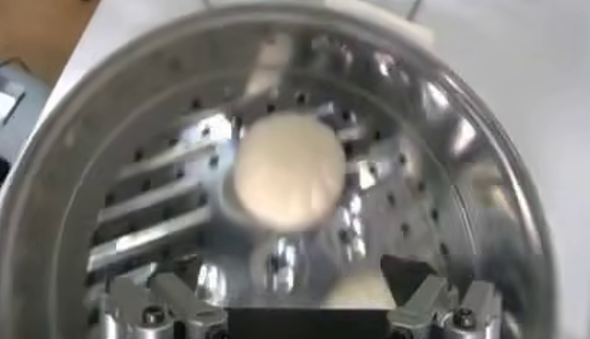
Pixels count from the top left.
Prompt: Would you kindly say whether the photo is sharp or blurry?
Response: Blurry

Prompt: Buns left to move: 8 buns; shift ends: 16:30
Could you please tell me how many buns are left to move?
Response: 8 buns

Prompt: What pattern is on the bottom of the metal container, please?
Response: Small round holes

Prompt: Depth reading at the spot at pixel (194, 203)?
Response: 32.1 cm

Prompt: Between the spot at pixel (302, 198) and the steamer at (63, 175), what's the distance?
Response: 14.6 cm

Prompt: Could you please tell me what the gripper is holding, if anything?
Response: Nothing that can be seen

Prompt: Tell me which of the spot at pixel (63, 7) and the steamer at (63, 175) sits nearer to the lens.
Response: the steamer at (63, 175)

